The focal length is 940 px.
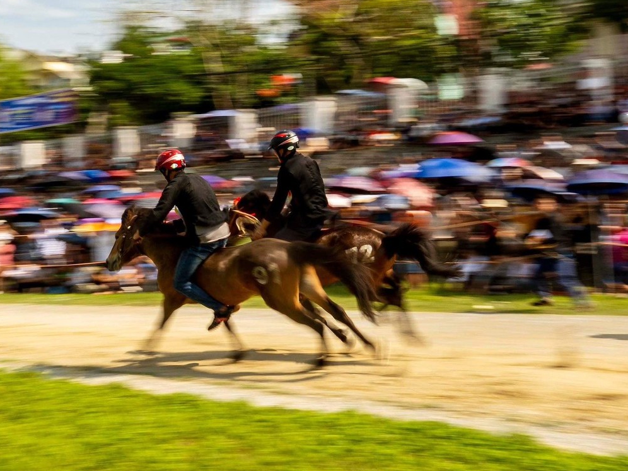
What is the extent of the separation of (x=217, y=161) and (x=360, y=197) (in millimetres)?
12207

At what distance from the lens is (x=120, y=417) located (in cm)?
699

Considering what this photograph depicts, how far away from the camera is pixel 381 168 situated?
69.0 feet

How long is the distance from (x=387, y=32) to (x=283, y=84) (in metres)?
4.70

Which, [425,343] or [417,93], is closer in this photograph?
[425,343]

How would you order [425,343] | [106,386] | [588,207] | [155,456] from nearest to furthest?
[155,456], [106,386], [425,343], [588,207]

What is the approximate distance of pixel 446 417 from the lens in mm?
6831

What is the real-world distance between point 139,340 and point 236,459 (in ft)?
19.1

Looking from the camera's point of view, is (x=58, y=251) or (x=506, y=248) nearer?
(x=506, y=248)

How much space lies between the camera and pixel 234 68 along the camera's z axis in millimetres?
40244

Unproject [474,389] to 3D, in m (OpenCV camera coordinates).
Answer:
(1.31, 1.26, 7.83)

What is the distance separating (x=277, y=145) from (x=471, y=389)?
2.97 m

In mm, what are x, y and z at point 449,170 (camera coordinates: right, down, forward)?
(2482, -1195, 17291)

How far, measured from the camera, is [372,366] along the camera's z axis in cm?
895

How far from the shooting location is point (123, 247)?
30.4 feet

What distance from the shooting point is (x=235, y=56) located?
40.1m

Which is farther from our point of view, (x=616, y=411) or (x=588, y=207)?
(x=588, y=207)

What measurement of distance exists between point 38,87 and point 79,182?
112 ft

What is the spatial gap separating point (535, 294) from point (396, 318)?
17.3 feet

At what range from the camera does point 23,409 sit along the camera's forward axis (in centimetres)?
742

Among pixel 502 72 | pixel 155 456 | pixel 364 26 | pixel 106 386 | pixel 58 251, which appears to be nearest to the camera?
pixel 155 456

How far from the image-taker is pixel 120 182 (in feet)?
84.6

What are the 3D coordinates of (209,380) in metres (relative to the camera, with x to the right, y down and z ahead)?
(-0.98, 1.34, 8.71)
